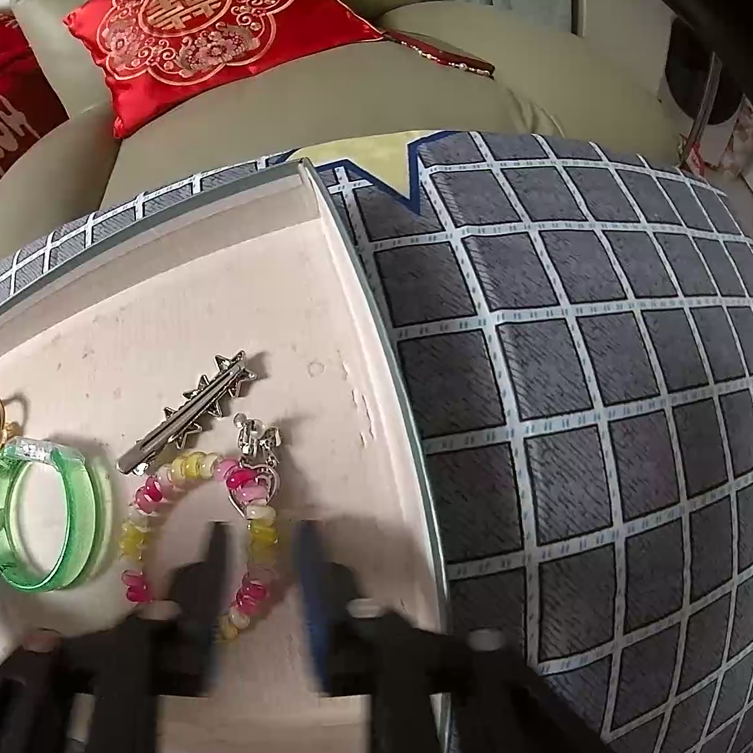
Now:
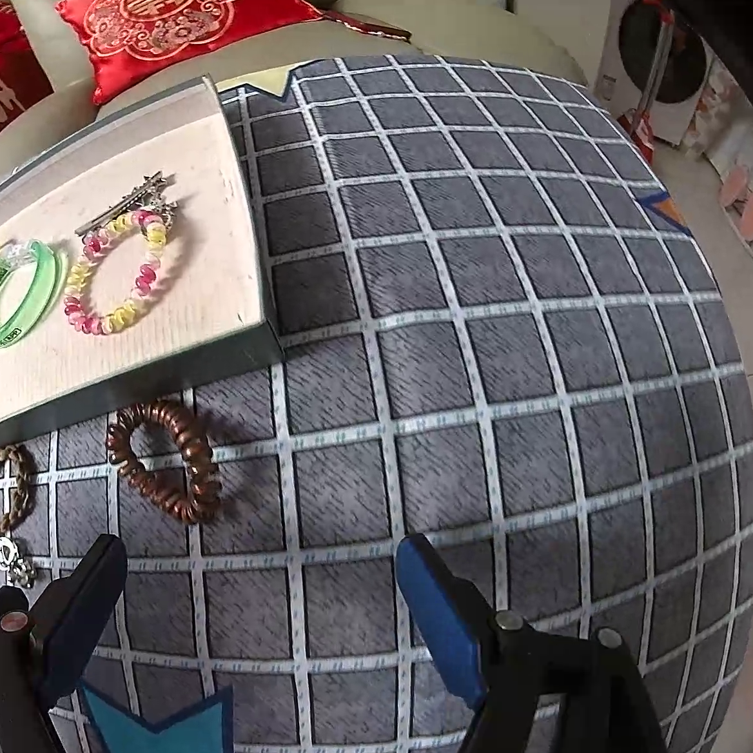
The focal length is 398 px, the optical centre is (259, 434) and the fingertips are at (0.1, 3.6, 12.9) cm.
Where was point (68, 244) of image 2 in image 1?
[105, 453]
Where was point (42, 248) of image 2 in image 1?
[67, 459]
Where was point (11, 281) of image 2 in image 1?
[31, 479]
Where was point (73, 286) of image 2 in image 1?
[131, 556]
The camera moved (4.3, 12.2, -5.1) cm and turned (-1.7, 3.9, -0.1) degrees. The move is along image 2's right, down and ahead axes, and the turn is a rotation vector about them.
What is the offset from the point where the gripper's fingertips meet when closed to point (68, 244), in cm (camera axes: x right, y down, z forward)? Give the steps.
Match in image 1: (105, 453)
Lens distortion: too large to triangulate
Depth by eye ≈ 20.9 cm
Right of the camera ≈ -12.1 cm
Down from the camera ≈ -12.0 cm
Offset = (right, down, depth) − fingertips = (-12.1, -12.0, 20.9) − (0.1, 3.6, 12.9) = (-12.2, -15.6, 8.0) cm
Would closing now pinch that exact spot? no
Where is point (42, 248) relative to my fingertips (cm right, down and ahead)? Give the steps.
Match in image 1: (67, 459)
Lens distortion: too large to triangulate
Depth by eye ≈ 19.6 cm
Right of the camera ≈ -13.2 cm
Down from the camera ≈ -11.3 cm
Offset = (right, down, depth) − fingertips = (-13.2, -11.3, 19.6) − (0.1, 3.6, 12.9) = (-13.3, -14.9, 6.7) cm
Would closing now pinch that exact spot? no
